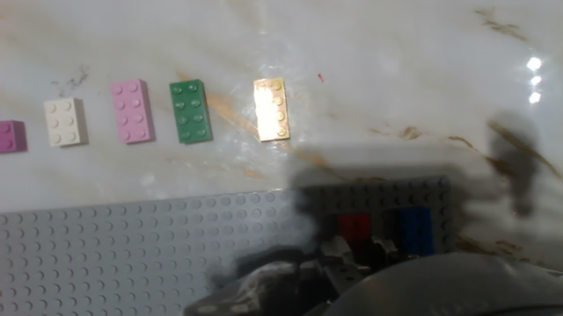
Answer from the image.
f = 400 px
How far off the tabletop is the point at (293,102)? It's 0mm up.
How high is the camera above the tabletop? It's 220mm up.
